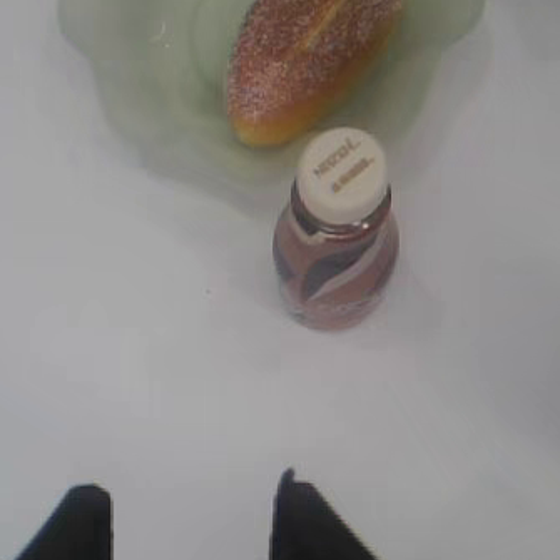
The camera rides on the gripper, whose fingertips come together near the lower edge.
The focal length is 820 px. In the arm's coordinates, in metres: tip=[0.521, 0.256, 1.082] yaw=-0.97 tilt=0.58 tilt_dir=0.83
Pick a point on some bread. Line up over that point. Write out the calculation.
Bread: at (325, 20)
Spot straight below the gripper: (271, 507)
Error right in the image ≈ 0.031 m
Error up in the image ≈ 0.237 m
Image right, in the arm's axes = (cos(yaw), sin(yaw)) = (cos(-0.97), sin(-0.97)) = (0.565, -0.825)
Image up, in the arm's axes = (-sin(yaw), cos(yaw)) = (0.825, 0.565)
Move = error right × image right + error up × image up = 0.031 × (0.565, -0.825) + 0.237 × (0.825, 0.565) = (0.213, 0.108) m
Target = tip + move = (0.521, 0.256) + (0.213, 0.108) = (0.734, 0.364) m
Length of the move = √(0.213² + 0.108²) = 0.239 m
Lined up already (within 0.02 m)? 0.239 ≥ 0.02, so no
